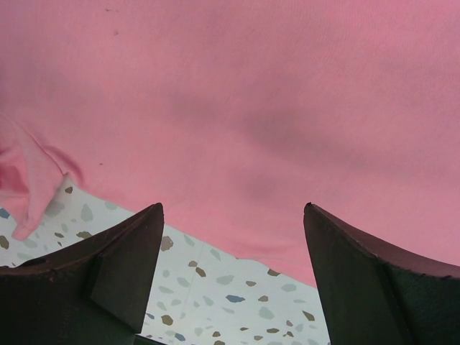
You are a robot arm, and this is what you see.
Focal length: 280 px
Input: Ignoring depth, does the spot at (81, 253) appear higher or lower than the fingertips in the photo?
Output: Lower.
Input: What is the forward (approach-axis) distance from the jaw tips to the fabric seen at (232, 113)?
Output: Approx. 3.2 inches.
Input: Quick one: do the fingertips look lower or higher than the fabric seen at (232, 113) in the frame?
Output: Lower.
